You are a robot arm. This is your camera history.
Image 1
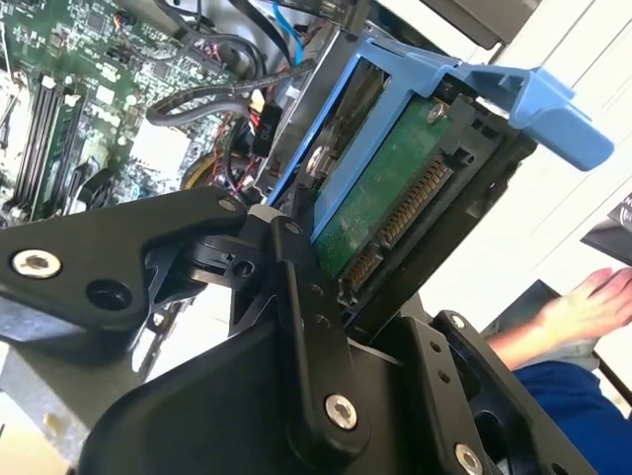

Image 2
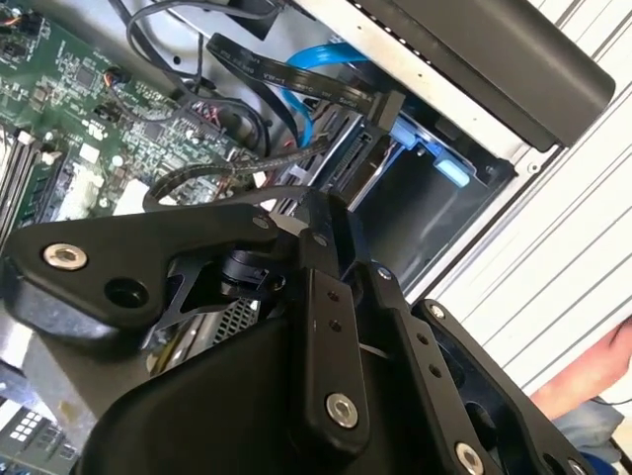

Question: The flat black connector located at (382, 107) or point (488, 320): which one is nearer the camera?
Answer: The flat black connector located at (382, 107).

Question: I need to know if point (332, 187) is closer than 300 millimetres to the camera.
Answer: Yep.

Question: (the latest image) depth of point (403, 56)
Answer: 145 millimetres.

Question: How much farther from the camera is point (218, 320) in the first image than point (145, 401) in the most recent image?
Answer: 232 millimetres.

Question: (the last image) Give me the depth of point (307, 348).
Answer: 75 millimetres.

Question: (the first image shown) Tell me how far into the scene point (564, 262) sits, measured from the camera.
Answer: 571 millimetres.

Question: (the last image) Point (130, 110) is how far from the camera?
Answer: 300 millimetres.

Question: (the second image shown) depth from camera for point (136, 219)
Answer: 89 millimetres.

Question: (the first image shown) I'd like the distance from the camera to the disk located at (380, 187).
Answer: 110 millimetres.

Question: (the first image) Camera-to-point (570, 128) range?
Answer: 76 millimetres.

